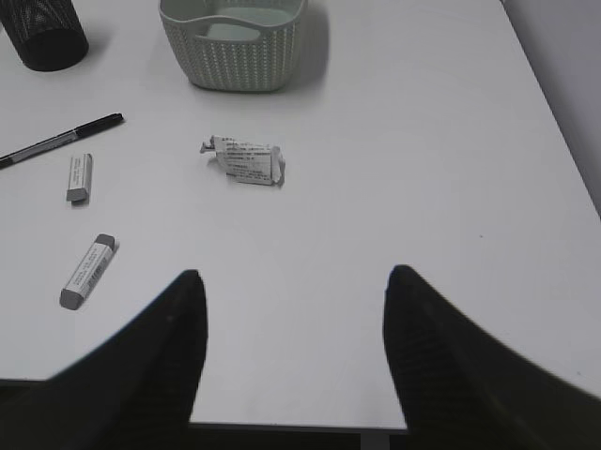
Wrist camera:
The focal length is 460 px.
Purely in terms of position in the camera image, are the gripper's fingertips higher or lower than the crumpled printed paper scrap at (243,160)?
Lower
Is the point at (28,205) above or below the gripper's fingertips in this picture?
Above
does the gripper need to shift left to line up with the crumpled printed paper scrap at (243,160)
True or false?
True
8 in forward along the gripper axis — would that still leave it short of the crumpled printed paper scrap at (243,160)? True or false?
True
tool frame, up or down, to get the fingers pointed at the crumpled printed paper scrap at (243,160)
Down
